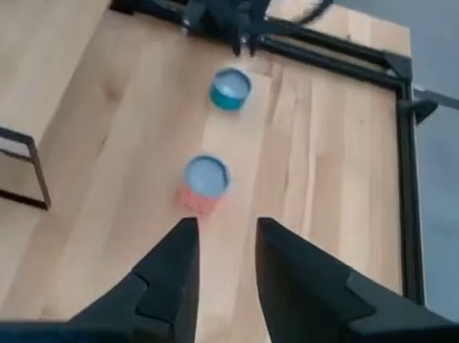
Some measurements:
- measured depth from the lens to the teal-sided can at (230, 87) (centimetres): 68.0
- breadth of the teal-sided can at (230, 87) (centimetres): 6.4
